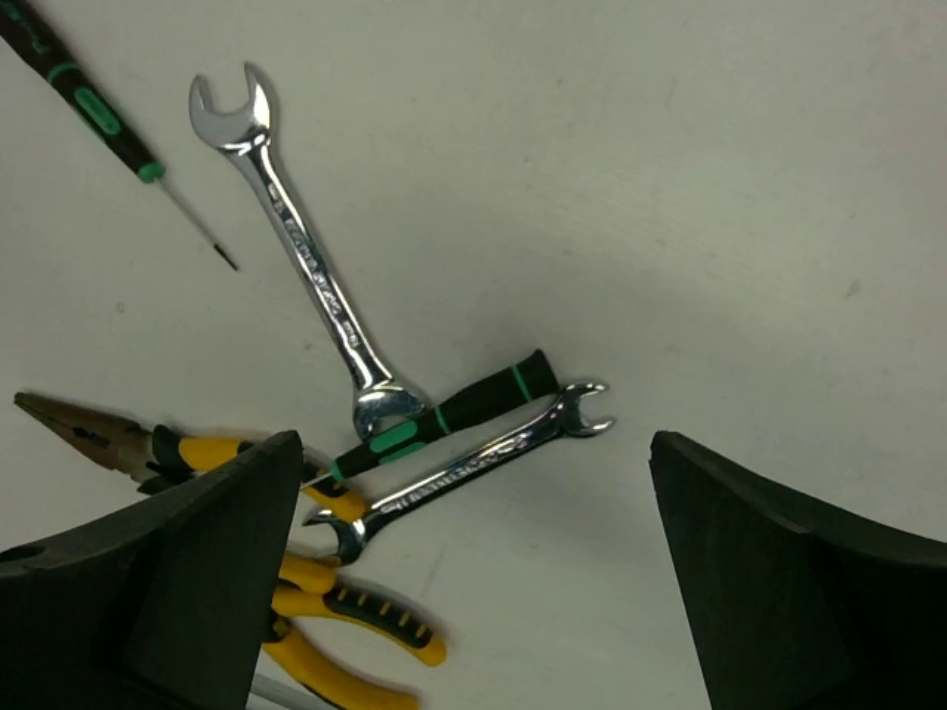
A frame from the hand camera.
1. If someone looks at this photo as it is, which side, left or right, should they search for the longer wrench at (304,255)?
left
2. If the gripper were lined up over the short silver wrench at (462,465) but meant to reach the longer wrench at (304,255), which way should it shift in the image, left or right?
left
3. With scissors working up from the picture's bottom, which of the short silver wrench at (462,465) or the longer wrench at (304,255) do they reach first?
the short silver wrench
